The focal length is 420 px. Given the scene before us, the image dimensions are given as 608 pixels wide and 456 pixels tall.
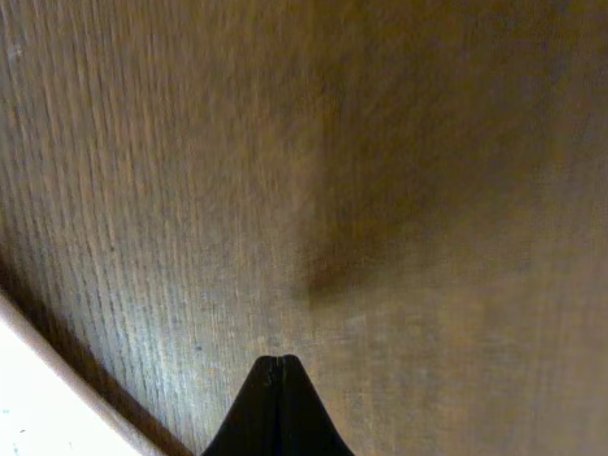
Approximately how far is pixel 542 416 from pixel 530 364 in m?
0.02

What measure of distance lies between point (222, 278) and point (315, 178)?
0.115ft

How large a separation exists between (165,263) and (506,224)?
0.09m

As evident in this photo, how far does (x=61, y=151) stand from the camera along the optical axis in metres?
0.10

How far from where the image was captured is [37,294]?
10.5 cm

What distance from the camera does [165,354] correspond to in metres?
0.11

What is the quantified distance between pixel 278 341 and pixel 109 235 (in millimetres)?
52

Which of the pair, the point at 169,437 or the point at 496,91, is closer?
the point at 496,91

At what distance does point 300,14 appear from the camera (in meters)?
0.09

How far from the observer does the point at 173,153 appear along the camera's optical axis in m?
0.10

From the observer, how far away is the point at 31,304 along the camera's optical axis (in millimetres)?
106

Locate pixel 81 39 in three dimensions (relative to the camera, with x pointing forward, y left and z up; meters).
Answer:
(0.089, 0.049, 0.041)

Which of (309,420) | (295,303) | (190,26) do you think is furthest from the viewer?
(295,303)

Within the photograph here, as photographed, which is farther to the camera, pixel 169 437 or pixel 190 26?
pixel 169 437

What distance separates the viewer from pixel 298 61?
0.09 meters

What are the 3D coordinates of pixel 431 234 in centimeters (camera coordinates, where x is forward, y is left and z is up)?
(11.0, -3.3, -0.2)

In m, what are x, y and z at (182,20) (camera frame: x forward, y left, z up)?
(0.090, 0.026, 0.045)

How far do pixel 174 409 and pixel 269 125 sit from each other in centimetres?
8.5

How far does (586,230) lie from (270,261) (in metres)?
0.08

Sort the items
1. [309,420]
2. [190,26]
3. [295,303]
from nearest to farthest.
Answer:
[309,420] < [190,26] < [295,303]

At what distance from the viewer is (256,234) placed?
0.347 feet

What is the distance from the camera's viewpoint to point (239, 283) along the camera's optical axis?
0.11 meters
